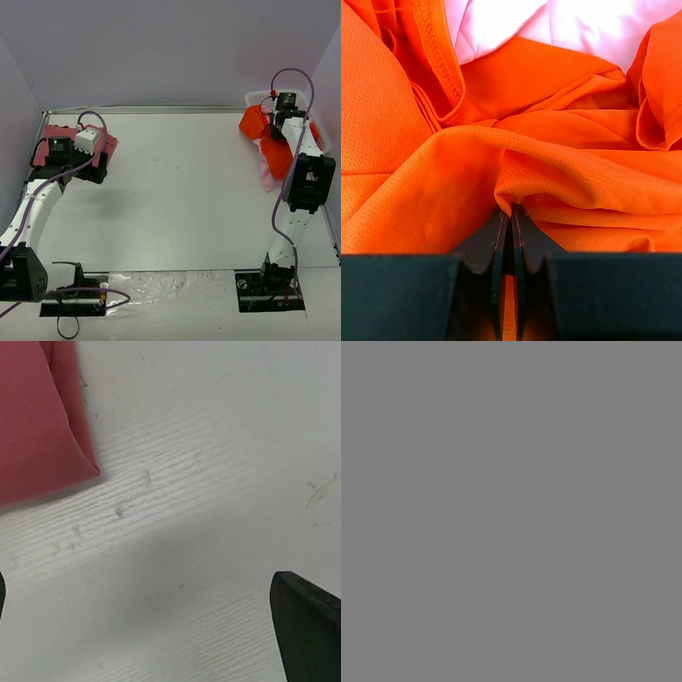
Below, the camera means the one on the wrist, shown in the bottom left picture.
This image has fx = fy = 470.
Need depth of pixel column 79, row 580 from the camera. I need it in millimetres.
approx. 301 mm
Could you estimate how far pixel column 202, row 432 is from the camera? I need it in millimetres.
approx. 304 mm
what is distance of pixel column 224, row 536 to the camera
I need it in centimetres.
approx. 30.3 cm
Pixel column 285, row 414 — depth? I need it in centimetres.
approx. 30.5 cm
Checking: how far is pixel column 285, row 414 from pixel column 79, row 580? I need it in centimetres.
approx. 17.2 cm
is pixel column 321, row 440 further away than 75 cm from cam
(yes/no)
no
